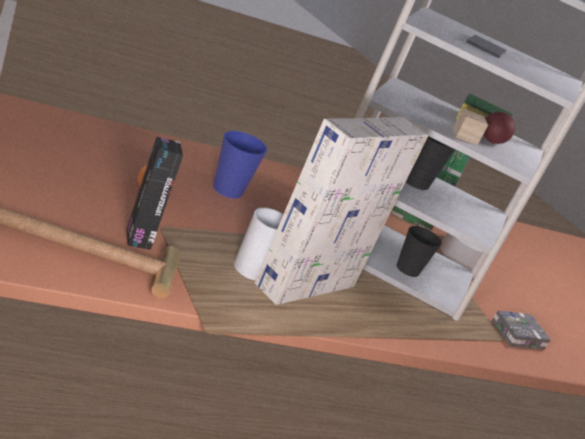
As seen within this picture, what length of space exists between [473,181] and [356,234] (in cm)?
351.9

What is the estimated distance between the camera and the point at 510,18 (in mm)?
5132

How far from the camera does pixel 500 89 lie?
519.5cm

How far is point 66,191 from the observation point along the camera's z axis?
144.5 cm

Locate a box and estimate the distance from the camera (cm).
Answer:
(521,330), 155.7 cm

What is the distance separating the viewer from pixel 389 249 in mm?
1666

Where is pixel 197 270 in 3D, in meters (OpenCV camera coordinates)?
(-0.152, 0.082, 1.384)

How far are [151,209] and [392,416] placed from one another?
164.7 centimetres

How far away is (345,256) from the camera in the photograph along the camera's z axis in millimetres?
1433

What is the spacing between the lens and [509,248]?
191.2 centimetres

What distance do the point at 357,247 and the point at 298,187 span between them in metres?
0.185

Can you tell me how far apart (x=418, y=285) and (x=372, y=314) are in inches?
6.19

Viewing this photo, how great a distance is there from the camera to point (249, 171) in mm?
1608

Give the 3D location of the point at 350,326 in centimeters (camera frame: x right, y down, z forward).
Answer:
(9.5, 17.6, 140.6)

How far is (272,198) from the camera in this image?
5.580ft

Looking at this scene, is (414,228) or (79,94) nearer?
(414,228)

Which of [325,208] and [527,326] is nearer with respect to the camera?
[325,208]

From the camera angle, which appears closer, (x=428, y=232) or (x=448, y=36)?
(x=448, y=36)
